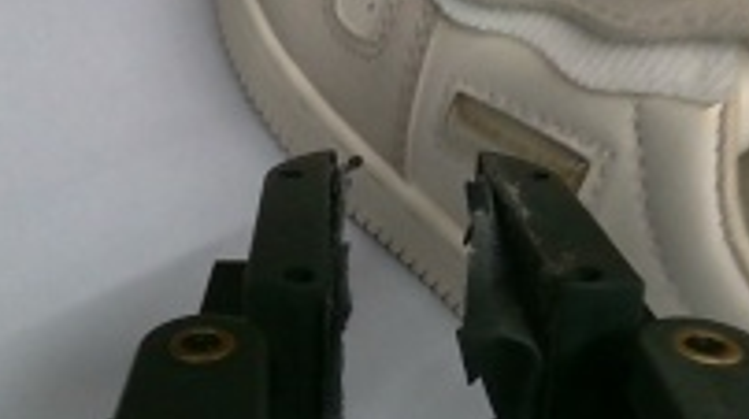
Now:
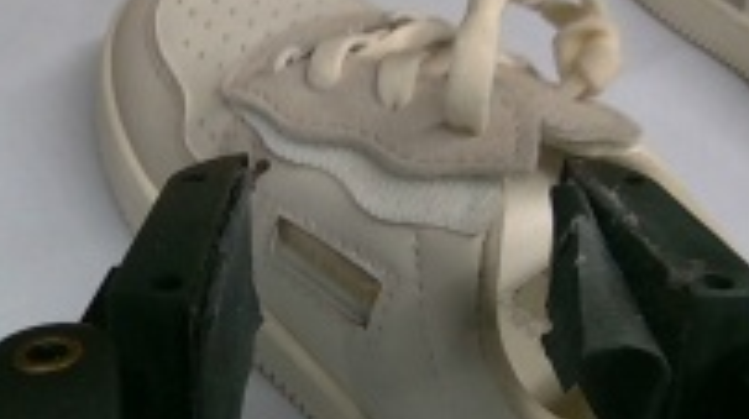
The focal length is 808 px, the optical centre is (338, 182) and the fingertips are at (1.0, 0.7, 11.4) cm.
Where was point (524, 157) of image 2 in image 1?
out of view
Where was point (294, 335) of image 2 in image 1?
[456, 219]
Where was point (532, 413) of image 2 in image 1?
out of view
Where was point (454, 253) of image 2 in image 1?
[684, 125]
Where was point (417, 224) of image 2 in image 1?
[638, 93]
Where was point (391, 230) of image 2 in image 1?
[604, 101]
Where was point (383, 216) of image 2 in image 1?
[595, 85]
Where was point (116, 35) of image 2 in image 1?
out of view
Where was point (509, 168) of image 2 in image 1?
out of view
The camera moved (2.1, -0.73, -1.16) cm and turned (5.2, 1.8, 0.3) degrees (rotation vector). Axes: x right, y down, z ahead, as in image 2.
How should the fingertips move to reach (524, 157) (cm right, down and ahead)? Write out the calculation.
Match in image 1: out of view, so can't triangulate
Depth ≈ 9.9 cm
Right of the camera = (x - centre x) * depth / focal length = (524 - 338) * 9.9 / 808 = 2.3 cm
Down from the camera = (y - centre y) * depth / focal length = (157 - 182) * 9.9 / 808 = -0.3 cm
Offset = (right, down, depth) - fingertips = (2.3, -0.3, 9.9) - (1.0, 0.7, 11.4) = (1.3, -1.0, -1.5) cm
Between the fingers? maybe
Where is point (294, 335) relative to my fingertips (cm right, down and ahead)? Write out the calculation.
Match in image 1: (456, 219)
Lens distortion: small
Without the rotation = (456, 219) rotated by (-5.2, -1.8, -0.3) degrees = (431, 292)
Parallax in x = 431 - 294 = 137 px
Pixels from centre = 431 - 338 = 93 px
Depth = (focal length * move right - pixels from centre * move ahead) / parallax = (808 * 2.1 - 93 * (-1.16)) / 137 = (1696.8 - (-107.88)) / 137 = 1804.68 / 137 = 13.2 cm
Right of the camera = (x - centre x) * depth / focal length = (294 - 338) * 13.2 / 808 = -0.7 cm
Down from the camera = (y - centre y) * depth / focal length = (335 - 182) * 13.2 / 808 = 2.5 cm
Offset = (right, down, depth) - fingertips = (-0.7, 2.5, 13.2) - (1.0, 0.7, 11.4) = (-1.7, 1.8, 1.8) cm
Between the fingers? no
